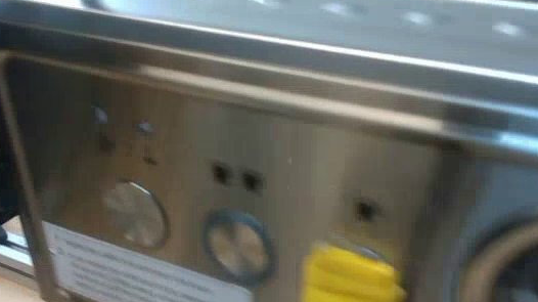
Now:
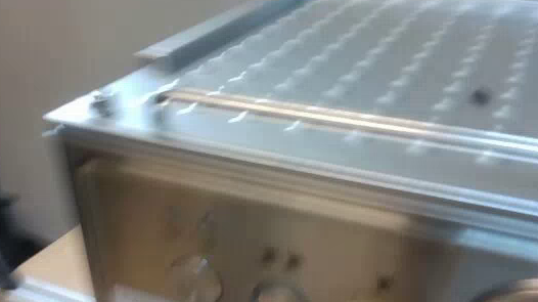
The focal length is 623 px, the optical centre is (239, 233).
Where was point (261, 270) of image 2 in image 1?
[212, 197]
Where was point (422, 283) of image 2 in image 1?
[420, 211]
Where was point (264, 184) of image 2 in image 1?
[211, 75]
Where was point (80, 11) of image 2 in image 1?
out of view
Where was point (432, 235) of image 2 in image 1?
[434, 142]
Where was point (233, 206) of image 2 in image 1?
[173, 107]
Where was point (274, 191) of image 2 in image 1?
[224, 85]
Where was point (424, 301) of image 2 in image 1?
[422, 237]
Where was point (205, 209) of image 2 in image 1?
[138, 113]
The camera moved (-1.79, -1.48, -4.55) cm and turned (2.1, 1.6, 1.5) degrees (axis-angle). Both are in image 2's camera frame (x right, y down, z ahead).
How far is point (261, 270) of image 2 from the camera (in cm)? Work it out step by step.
In image 1: (212, 197)
Lens distortion: small
Corrected for the turn = (212, 197) rotated by (-2.1, -1.6, -1.5) degrees = (194, 221)
Shift in x = 194 - 261 = -67 px
Pixels from centre = 194 - 239 = -45 px
Depth = (focal length * move right - pixels from centre * move ahead) / shift = (623 * (-1.79) - (-45) * (-4.55)) / (-67) = (-1115.17 - 204.75) / (-67) = -1319.92 / (-67) = 19.7 cm
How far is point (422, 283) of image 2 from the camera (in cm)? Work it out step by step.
In image 1: (420, 211)
Lens distortion: small
Corrected for the turn = (420, 211) rotated by (-2.1, -1.6, -1.5) degrees = (401, 229)
Shift in y = 229 - 283 = -54 px
Pixels from centre = 229 - 233 = -4 px
Depth = (focal length * move down - pixels from centre * move ahead) / shift = (623 * (-1.48) - (-4) * (-4.55)) / (-54) = (-922.04 - 18.2) / (-54) = -940.24 / (-54) = 17.4 cm
